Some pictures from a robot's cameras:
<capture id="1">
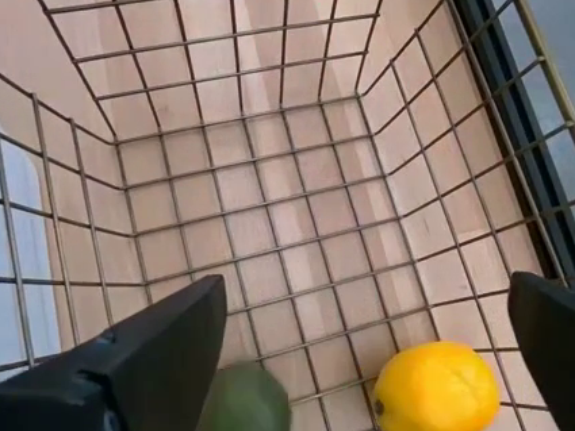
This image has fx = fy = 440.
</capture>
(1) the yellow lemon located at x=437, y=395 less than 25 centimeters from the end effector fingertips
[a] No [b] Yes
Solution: [b] Yes
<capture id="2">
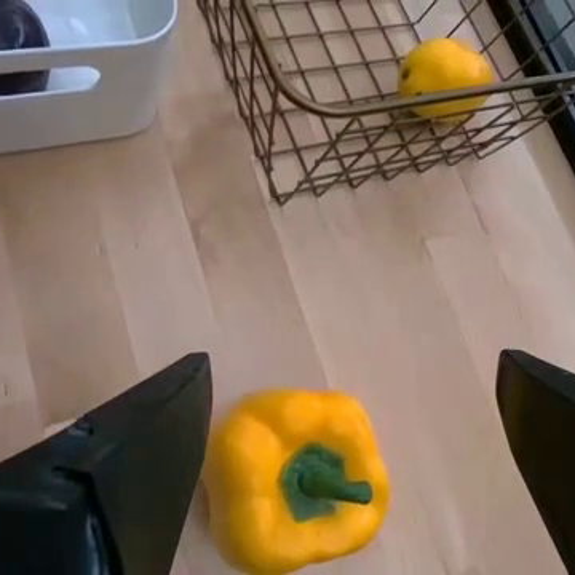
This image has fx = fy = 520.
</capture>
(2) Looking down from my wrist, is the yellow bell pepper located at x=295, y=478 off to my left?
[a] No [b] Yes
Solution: [b] Yes
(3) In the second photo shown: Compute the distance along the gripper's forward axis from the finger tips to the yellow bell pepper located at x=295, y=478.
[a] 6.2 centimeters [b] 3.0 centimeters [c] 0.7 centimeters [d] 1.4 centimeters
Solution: [a] 6.2 centimeters
